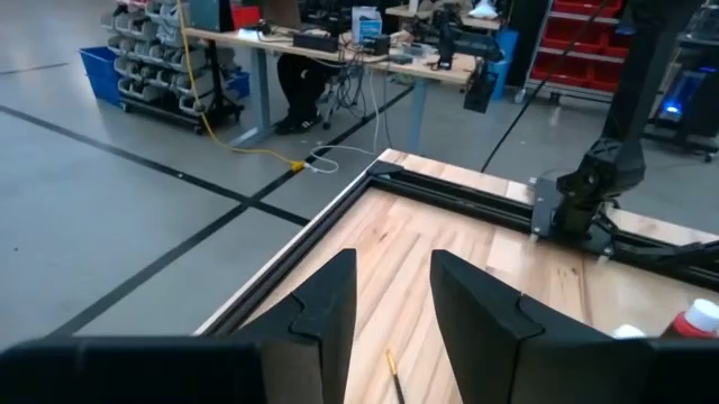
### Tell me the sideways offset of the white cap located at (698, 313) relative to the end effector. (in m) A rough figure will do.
Just about 0.34 m right.

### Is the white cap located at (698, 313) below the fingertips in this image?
Yes.

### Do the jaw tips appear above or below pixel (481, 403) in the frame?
The jaw tips appear above pixel (481, 403) in the frame.

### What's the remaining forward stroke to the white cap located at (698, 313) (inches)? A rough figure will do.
Roughly 9 in ahead of the tips.

